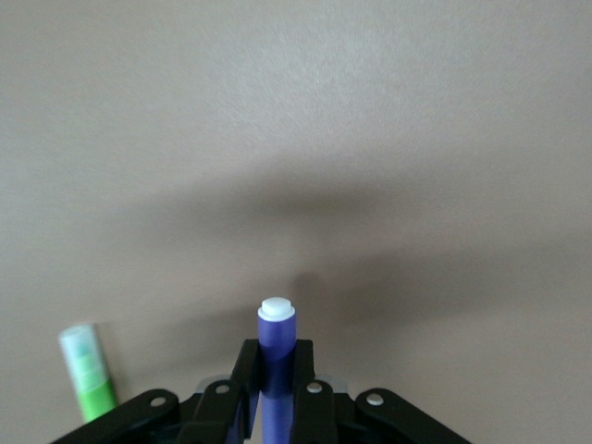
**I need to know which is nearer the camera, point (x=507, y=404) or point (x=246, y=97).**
point (x=246, y=97)

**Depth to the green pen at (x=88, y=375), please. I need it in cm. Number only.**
20.1

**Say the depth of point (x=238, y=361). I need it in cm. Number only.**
14.1

